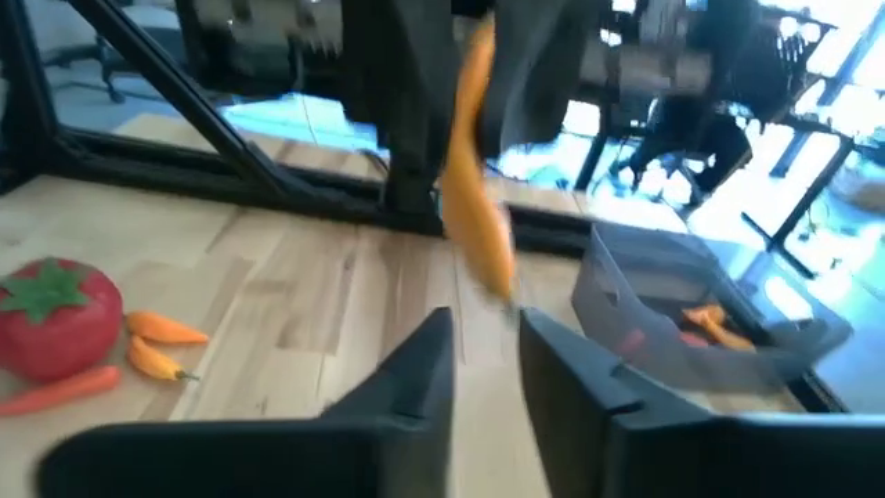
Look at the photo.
Question: To extend this photo's scene beyond the gripper, continuing away from the carrot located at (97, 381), should I add canvas on the left or right edge?
Answer: right

Question: A hand reaching in from which edge of the photo is less likely to knock the carrot, right or left?
Answer: right

Question: With pixel rows counted downward from the top edge, which has the larger row number, the carrot or the tomato located at (60, 296)?
Answer: the carrot

